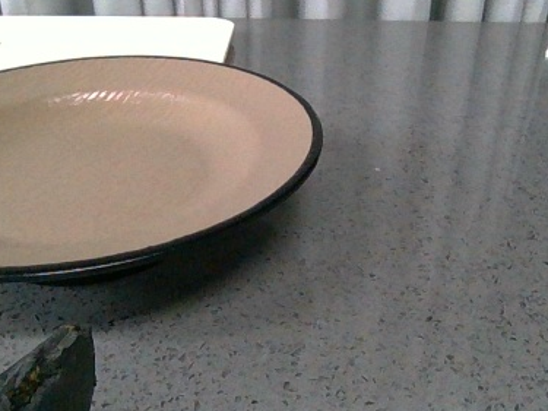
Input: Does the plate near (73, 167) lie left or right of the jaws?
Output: left
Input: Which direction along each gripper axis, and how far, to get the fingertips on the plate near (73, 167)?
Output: left by 111 mm, down by 62 mm and forward by 197 mm
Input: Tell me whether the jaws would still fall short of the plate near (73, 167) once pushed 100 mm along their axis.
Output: yes
